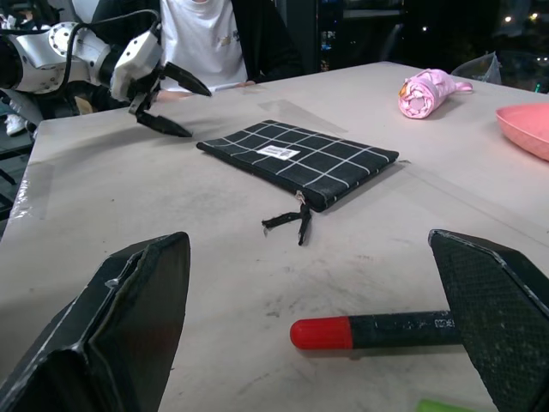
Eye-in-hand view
Question: Taking the point at (x=286, y=168) as the reference, how far behind it is the point at (x=403, y=89) in depth? Answer in cm.
Answer: approx. 14.5 cm

Question: how far away is the point at (x=65, y=154) from the camera in this shot
Answer in cm.
Answer: approx. 46.6 cm

Question: Is the point at (x=380, y=305) nearer the camera than the point at (x=149, y=35), or is it the reverse?
Answer: the point at (x=380, y=305)

Question: Along the viewing direction, how far away is the point at (x=409, y=193)? Answer in cm.
Answer: approx. 32.6 cm

